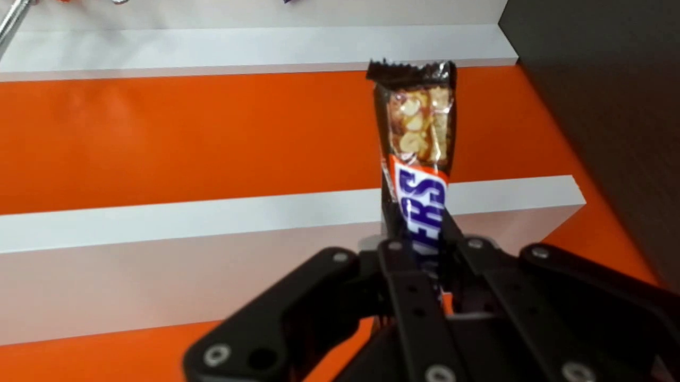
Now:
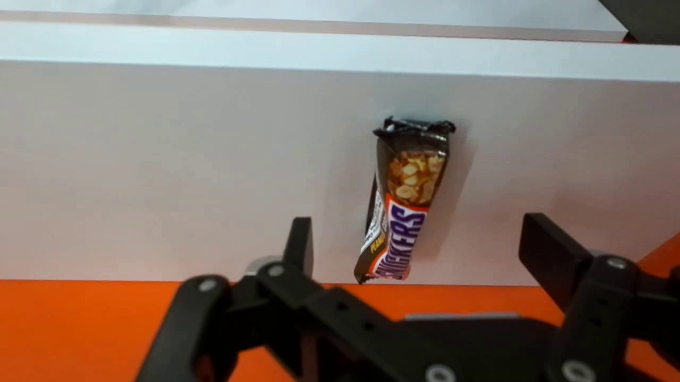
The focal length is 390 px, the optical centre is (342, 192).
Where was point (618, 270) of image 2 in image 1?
on the gripper
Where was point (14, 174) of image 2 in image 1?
[45, 291]
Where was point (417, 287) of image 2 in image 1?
hidden
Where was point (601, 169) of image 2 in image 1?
hidden
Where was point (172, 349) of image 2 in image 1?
on the gripper
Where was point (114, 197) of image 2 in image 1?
[118, 294]
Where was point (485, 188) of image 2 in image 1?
hidden
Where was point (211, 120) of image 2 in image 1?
[186, 255]
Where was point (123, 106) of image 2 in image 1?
[127, 256]
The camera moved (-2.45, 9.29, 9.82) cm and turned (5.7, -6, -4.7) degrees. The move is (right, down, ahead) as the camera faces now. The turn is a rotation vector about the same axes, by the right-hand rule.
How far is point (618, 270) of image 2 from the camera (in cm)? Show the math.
In image 1: it moves with the camera, so can't triangulate
Depth by eye ≈ 11.3 cm
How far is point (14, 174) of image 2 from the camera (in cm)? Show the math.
In image 1: (45, 291)
Lens distortion: small
Corrected for the turn = (45, 291) rotated by (-5.7, 6, 4.7) degrees = (90, 302)
Parallax in y = 302 - 174 = 128 px
Pixels from centre = 302 - 192 = 110 px
Depth = (focal length * move down - pixels from centre * move ahead) / parallax = (390 * 9.29 - 110 * 9.82) / 128 = (3623.1 - 1080.2) / 128 = 2542.9 / 128 = 19.9 cm
